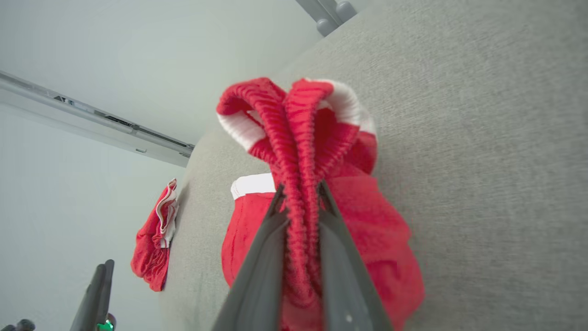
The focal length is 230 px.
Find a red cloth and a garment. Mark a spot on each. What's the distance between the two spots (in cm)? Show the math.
Red cloth: pixel (331, 132), depth ≈ 9.6 cm
Garment: pixel (149, 261), depth ≈ 51.4 cm
Difference in the image plane ≈ 42.0 cm
Depth difference = 51.4 − 9.6 = 41.8 cm
Distance = √(difference in the image plane² + depth difference²) = √(42.0² + 41.8²) = 59.3 cm
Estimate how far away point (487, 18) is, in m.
0.17
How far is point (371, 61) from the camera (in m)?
0.24
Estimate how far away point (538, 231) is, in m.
0.12
